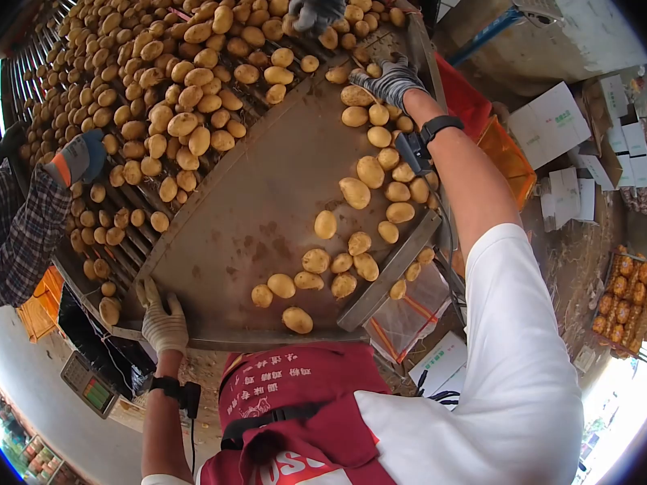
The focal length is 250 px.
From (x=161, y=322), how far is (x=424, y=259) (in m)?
0.518

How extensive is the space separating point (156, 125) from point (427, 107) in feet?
1.393

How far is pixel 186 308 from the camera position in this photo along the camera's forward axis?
438 mm

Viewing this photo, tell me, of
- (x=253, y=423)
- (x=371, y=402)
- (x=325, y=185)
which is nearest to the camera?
(x=371, y=402)

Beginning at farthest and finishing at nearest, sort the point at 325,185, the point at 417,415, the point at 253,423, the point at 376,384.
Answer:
the point at 325,185
the point at 376,384
the point at 253,423
the point at 417,415

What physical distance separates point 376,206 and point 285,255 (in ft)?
0.646

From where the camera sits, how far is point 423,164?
0.324 meters

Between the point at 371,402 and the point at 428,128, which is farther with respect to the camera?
the point at 428,128

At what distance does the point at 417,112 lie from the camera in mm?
309

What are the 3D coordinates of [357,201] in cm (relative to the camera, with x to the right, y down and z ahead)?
(5.9, -7.0, 42.0)

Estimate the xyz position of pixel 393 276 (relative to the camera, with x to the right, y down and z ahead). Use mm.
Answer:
(138, 68, 472)

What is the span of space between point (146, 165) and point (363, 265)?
0.441m

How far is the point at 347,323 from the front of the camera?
18.77 inches

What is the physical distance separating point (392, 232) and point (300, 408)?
335 mm

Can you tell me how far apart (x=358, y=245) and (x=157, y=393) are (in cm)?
42.3

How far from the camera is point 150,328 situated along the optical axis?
35.2 centimetres

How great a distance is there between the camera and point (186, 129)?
32.0cm

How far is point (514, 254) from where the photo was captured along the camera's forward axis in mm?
173

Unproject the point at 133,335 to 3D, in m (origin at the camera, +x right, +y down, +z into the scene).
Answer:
(-0.391, 0.194, 0.374)

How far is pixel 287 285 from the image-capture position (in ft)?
1.400

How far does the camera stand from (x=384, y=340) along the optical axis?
711mm

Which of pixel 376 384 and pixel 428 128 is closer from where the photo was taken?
pixel 428 128
